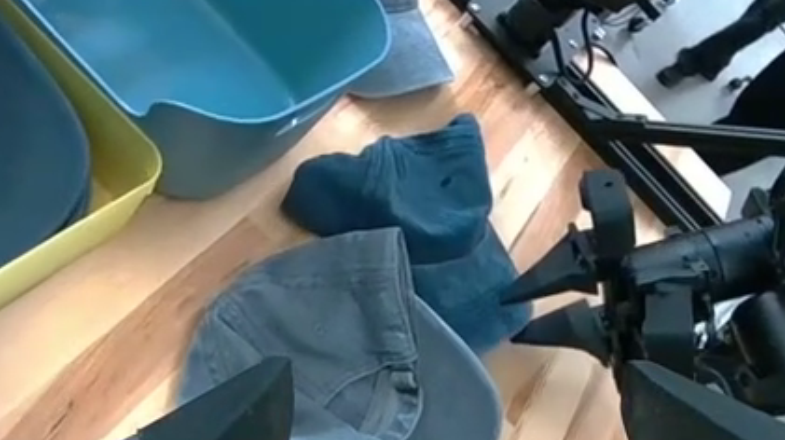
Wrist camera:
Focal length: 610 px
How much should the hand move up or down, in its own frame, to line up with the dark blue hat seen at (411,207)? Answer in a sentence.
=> The gripper's vertical error to the dark blue hat seen at (411,207), expressed in its own frame, is 1.7in down.
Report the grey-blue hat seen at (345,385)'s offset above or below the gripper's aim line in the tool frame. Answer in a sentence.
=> In gripper coordinates, the vertical correction needed to align with the grey-blue hat seen at (345,385) is 6.0in down.
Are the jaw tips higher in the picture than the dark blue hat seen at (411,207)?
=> Nope.
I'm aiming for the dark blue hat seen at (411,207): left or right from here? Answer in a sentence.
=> Measured against the claw, the dark blue hat seen at (411,207) lies left.
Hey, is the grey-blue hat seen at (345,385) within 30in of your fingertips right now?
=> yep
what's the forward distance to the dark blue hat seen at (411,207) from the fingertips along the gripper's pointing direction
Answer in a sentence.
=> Along where the gripper points, the separation between its tips and the dark blue hat seen at (411,207) is 13.8in.
